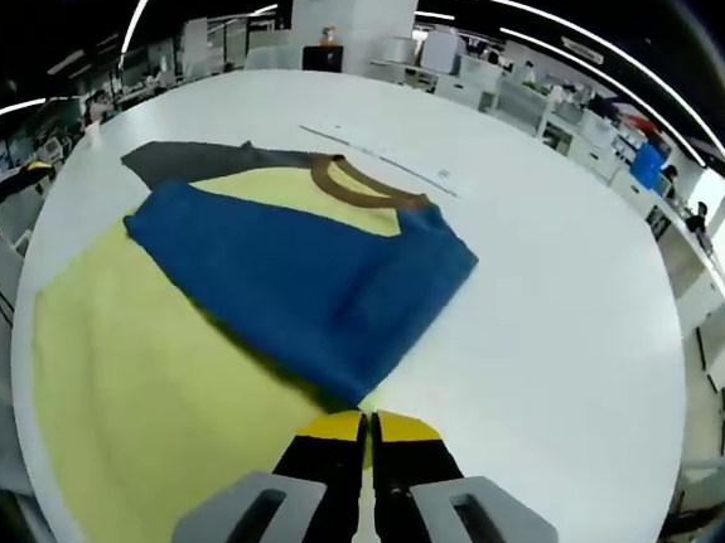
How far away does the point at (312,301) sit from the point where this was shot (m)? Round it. 0.17 m
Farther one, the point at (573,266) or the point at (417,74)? The point at (417,74)
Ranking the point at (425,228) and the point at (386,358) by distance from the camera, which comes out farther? The point at (425,228)
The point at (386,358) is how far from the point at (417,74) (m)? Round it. 3.15 m
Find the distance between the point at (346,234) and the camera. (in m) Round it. 0.21 m
